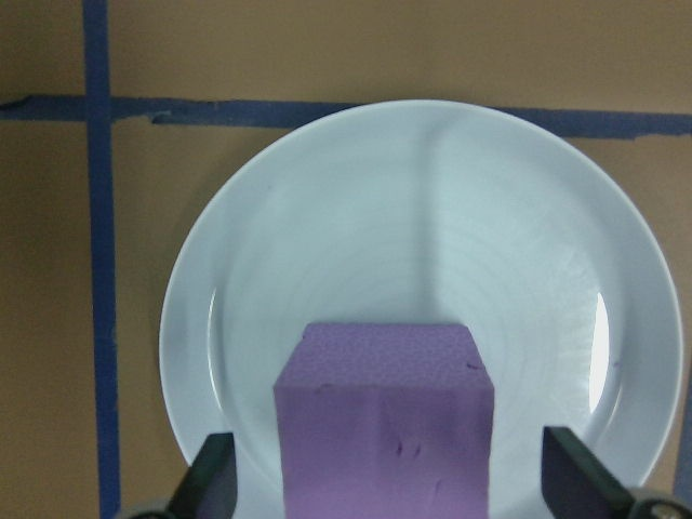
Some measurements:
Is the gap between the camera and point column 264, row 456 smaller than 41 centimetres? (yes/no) Yes.
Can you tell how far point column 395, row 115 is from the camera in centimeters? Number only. 18.0
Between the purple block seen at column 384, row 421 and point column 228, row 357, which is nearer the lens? purple block seen at column 384, row 421
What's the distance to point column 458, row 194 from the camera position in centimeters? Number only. 19.0
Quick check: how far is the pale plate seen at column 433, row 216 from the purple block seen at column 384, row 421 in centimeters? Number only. 8.4
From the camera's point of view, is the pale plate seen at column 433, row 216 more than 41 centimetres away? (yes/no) No.
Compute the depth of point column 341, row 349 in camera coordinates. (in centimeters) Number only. 17.2
